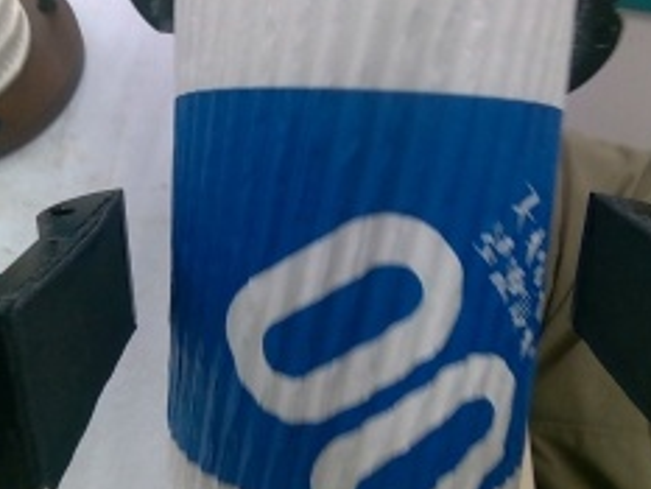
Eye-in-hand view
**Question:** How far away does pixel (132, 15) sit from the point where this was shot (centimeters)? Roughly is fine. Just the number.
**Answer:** 27

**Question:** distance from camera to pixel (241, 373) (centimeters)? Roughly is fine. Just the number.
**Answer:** 7

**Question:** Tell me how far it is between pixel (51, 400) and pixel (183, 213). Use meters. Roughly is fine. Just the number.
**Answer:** 0.03

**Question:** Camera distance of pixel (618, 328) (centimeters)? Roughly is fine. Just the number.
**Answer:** 9

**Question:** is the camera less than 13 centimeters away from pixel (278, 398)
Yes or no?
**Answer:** Yes

